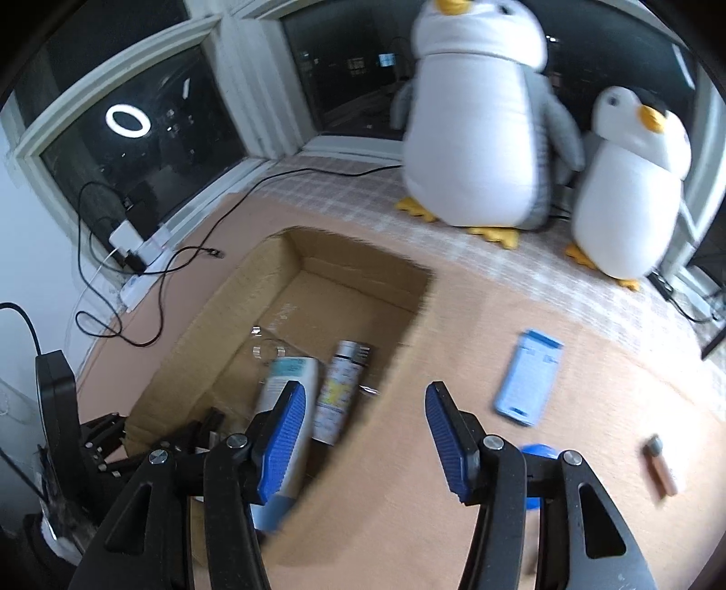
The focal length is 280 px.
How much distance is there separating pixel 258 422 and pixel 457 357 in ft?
0.557

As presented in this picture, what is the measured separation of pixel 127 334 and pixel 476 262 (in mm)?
488

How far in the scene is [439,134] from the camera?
221mm

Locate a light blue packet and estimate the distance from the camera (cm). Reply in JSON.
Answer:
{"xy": [529, 379], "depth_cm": 18.9}

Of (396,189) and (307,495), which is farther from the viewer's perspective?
(396,189)

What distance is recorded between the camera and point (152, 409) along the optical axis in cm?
18.6

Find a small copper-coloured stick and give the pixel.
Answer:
(661, 465)

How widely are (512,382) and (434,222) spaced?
20.3 centimetres

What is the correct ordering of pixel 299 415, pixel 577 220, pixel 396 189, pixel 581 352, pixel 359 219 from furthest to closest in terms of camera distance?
pixel 396 189 > pixel 359 219 > pixel 577 220 > pixel 581 352 > pixel 299 415

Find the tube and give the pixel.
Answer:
[291, 377]

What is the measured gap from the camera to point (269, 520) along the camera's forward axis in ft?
0.449

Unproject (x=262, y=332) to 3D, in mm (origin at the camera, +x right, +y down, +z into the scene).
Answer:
(-99, 17, 259)

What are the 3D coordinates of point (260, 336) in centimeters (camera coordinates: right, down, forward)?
(-10.0, 2.1, 25.7)

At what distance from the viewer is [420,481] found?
17.0 centimetres

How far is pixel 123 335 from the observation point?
1.036 ft

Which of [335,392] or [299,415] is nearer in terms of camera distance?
[299,415]

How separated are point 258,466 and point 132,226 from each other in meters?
0.465

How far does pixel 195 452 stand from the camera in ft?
0.598

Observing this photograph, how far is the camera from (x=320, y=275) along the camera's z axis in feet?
0.928

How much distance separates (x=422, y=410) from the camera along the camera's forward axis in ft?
0.651
